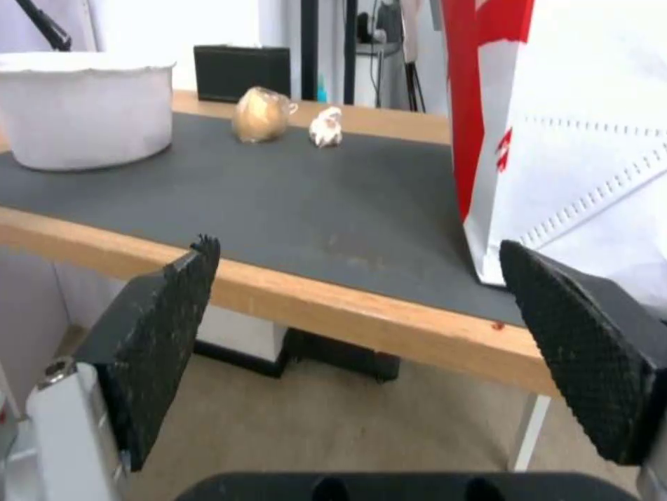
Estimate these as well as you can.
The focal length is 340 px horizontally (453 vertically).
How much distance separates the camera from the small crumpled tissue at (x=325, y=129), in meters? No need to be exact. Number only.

0.55

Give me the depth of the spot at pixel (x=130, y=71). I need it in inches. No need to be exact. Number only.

16

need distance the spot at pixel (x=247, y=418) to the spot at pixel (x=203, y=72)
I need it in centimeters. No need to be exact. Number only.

81

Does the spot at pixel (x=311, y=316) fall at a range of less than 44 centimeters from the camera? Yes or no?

Yes

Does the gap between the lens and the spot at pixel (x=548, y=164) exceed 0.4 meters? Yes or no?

No

